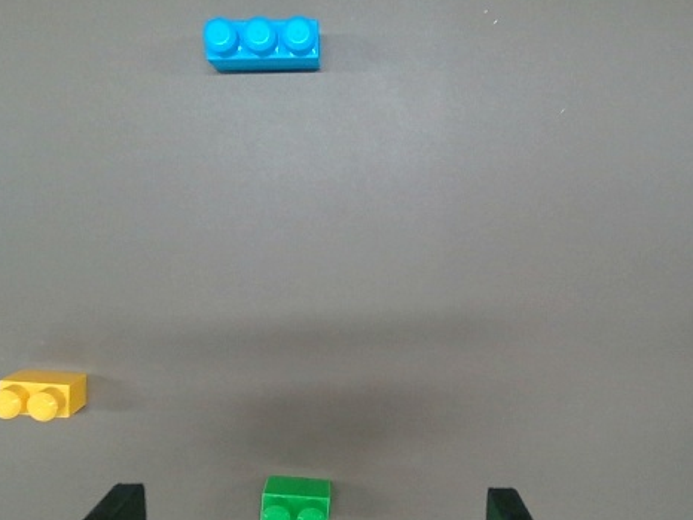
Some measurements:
What's the end-to-end length of the block @ (259, 43)?
Answer: 9 centimeters.
So how far away from us is the block @ (259, 43) in this picture?
Answer: 46 centimeters.
